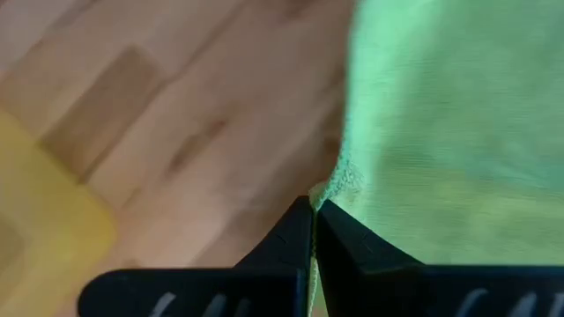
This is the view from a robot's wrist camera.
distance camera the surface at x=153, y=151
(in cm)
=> ~18.7 cm
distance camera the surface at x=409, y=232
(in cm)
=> ~16.3 cm
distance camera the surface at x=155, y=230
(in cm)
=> ~18.4 cm
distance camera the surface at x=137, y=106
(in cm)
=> ~18.9 cm
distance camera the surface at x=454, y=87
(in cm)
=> ~16.8 cm
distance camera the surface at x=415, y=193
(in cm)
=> ~16.5 cm
